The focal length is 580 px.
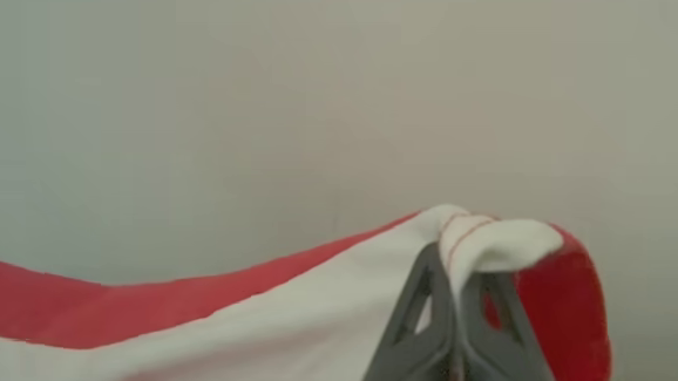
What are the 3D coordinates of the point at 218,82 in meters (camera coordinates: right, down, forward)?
(-0.078, -0.073, 0.427)

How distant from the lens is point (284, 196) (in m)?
0.45

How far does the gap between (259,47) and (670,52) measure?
0.847 feet

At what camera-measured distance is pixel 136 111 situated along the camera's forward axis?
463 mm

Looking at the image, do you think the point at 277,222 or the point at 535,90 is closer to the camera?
the point at 535,90

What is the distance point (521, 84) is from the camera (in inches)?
13.72

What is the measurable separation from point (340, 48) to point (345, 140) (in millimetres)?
62

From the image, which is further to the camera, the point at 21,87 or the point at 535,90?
the point at 21,87

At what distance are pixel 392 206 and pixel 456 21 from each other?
139 millimetres

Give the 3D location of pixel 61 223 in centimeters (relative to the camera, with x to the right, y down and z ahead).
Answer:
(-22.8, 3.0, 54.4)

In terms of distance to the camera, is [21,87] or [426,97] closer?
[426,97]

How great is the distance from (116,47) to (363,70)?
0.17m

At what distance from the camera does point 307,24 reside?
1.257ft

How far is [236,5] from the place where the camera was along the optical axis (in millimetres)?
395

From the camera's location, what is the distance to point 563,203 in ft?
1.21

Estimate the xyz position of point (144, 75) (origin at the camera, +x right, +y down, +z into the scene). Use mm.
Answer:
(-130, -79, 446)

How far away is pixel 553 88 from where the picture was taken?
1.123 feet

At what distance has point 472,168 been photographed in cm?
38.4

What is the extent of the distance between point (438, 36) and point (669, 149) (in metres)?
0.16

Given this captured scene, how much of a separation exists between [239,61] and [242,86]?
17mm

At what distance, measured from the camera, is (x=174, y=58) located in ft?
1.41
